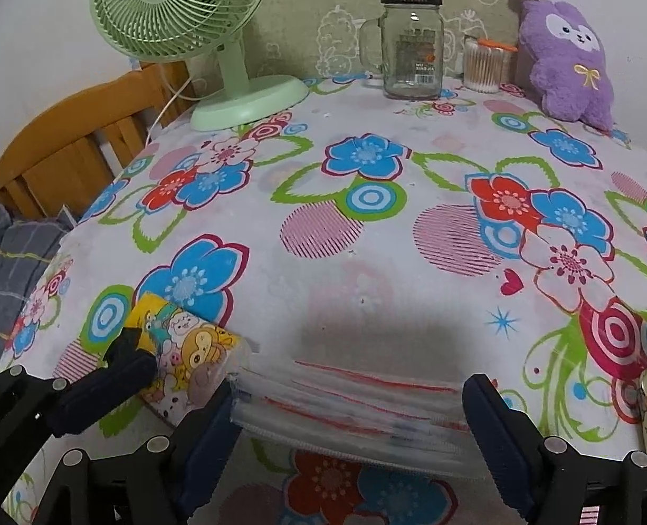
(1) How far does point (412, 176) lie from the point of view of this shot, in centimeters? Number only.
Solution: 23
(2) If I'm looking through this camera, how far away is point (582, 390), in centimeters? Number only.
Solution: 11
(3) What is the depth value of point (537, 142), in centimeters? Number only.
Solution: 26
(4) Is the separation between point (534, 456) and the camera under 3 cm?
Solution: Nope.
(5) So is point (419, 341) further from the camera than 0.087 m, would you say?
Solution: Yep.
